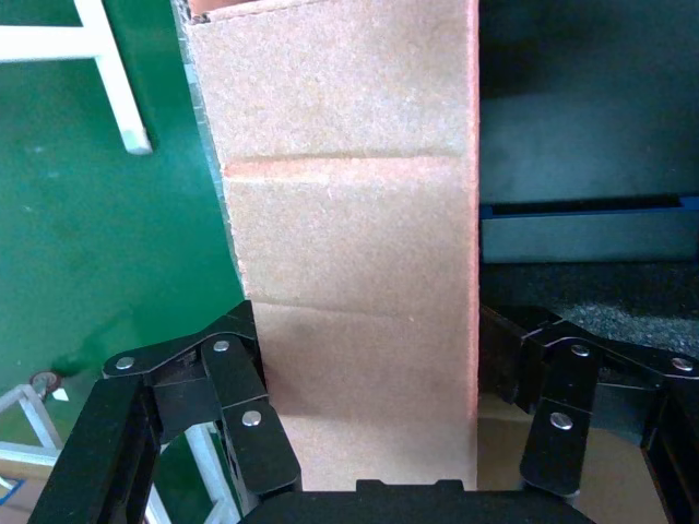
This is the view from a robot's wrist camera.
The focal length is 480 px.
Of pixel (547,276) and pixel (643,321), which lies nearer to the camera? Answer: Pixel (643,321).
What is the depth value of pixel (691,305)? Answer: 29.6 cm.
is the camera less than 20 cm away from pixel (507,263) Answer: No.
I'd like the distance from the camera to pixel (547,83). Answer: 33.0 cm.
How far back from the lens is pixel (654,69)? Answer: 31.1 cm.
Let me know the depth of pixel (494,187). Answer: 36.8 cm.
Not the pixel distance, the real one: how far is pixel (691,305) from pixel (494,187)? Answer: 15.1 cm.
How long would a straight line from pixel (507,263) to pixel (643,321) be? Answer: 10.4 cm.
